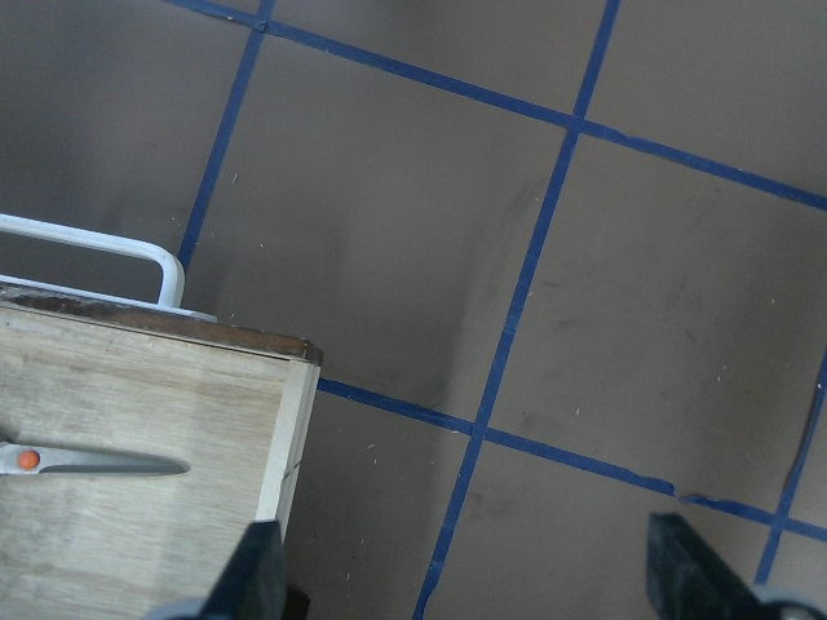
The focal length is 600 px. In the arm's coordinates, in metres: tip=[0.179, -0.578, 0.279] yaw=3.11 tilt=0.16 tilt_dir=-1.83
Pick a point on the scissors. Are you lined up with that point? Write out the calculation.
Scissors: at (18, 459)
Spot straight below the gripper: (422, 410)
Error right in the picture ~ -0.220 m
Error up in the picture ~ -0.008 m
Picture right, in the arm's axes = (cos(yaw), sin(yaw)) = (cos(3.11), sin(3.11)) = (-1.000, 0.032)
Picture up, in the arm's axes = (-sin(yaw), cos(yaw)) = (-0.032, -1.000)
Move = error right * picture right + error up * picture up = -0.220 * (-1.000, 0.032) + (-0.008) * (-0.032, -1.000) = (0.220, 0.001) m
Goal = tip + move = (0.179, -0.578) + (0.220, 0.001) = (0.399, -0.577) m
Length of the move = sqrt(0.220**2 + 0.001**2) = 0.220 m
Lined up (within 0.02 m)? 0.220 >= 0.02, so no
